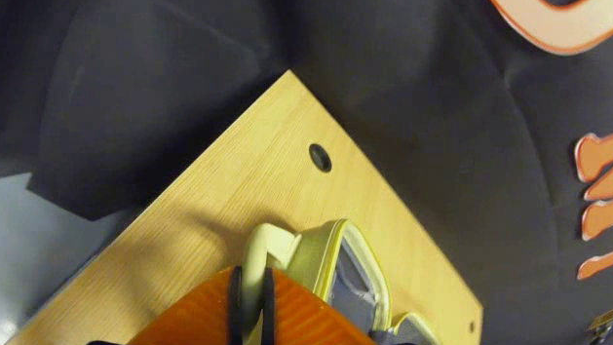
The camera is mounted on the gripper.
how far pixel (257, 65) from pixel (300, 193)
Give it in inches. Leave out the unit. 12.4
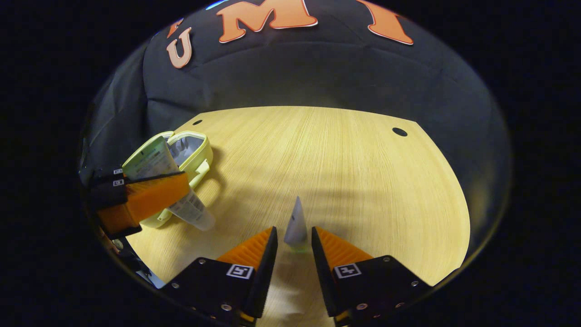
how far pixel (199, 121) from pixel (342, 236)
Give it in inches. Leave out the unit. 29.9
